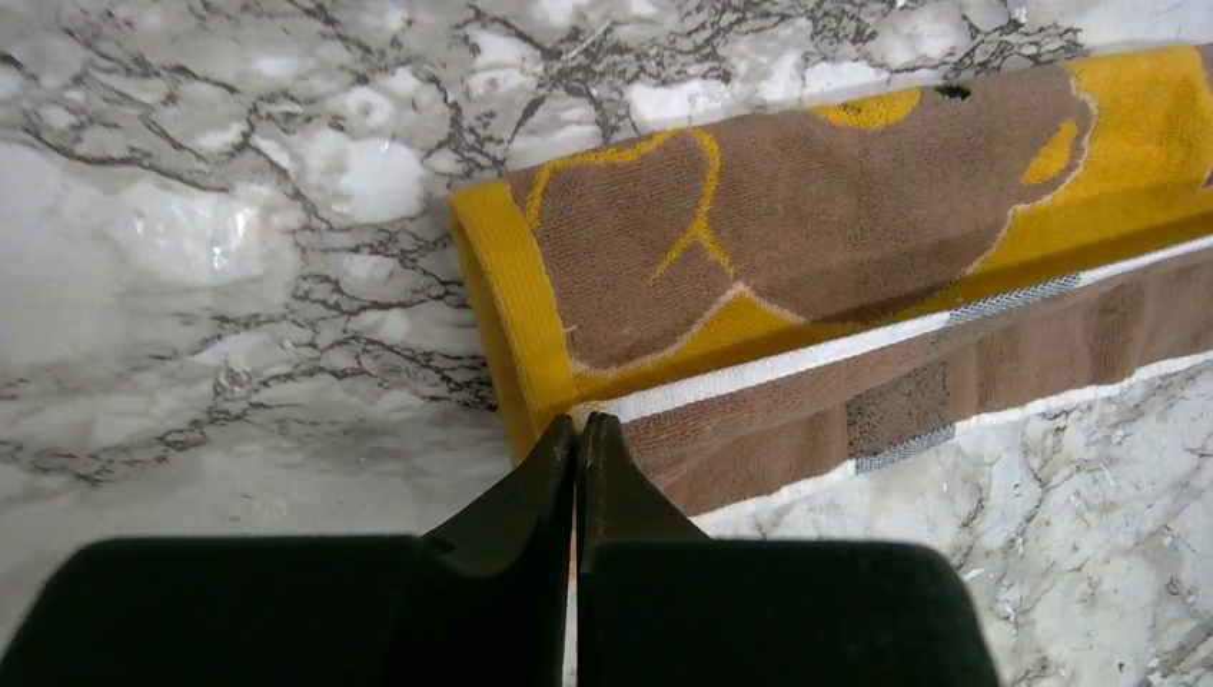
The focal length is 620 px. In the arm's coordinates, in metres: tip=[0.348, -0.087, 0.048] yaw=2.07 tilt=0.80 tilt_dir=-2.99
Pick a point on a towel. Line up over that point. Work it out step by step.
Towel: pixel (814, 282)
Spot straight below the gripper: (559, 409)
Error right in the image: about 0.089 m
Error up in the image: about 0.034 m
Image right, in the arm's axes = (cos(yaw), sin(yaw)) = (cos(2.07), sin(2.07)) = (-0.479, 0.878)
Image up, in the arm's axes = (-sin(yaw), cos(yaw)) = (-0.878, -0.479)
Move = error right * image right + error up * image up = 0.089 * (-0.479, 0.878) + 0.034 * (-0.878, -0.479) = (-0.072, 0.062) m
Goal = tip + move = (0.348, -0.087) + (-0.072, 0.062) = (0.276, -0.025) m
Distance to move = sqrt((-0.072)^2 + 0.062^2) = 0.095 m
Already lined up (within 0.02 m)? 0.095 >= 0.02, so no
